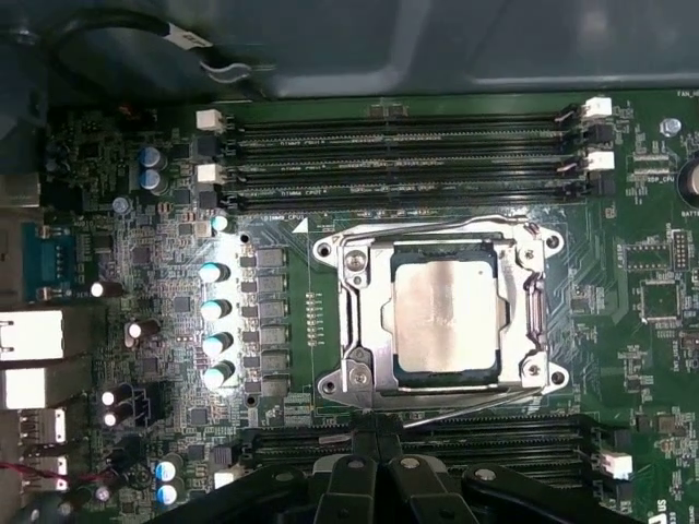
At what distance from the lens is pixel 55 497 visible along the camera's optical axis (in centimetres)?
16.9

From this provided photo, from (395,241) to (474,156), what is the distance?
0.160 ft

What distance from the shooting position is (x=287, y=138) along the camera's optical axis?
0.18 metres

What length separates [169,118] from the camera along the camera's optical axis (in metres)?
0.18

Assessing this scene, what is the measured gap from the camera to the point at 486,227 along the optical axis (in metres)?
0.18

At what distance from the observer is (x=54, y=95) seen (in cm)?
16.7

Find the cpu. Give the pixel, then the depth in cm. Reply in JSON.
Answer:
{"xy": [445, 313], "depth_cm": 17.2}

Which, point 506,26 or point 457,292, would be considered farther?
point 457,292

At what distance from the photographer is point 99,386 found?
0.585 feet

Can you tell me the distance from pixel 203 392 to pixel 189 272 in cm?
5.0

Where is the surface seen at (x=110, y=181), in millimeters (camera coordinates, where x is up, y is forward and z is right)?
(36, 180, -100)

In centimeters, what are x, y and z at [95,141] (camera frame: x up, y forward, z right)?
(5.3, 18.0, -10.7)

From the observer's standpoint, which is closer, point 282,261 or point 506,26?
point 506,26

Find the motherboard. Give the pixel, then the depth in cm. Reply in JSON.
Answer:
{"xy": [164, 272], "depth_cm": 17.9}

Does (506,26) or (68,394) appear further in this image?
(68,394)

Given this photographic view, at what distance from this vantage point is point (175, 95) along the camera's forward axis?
17.5 cm

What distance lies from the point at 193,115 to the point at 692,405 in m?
0.24

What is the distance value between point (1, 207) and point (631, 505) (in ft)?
0.91

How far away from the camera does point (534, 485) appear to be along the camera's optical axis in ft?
0.34
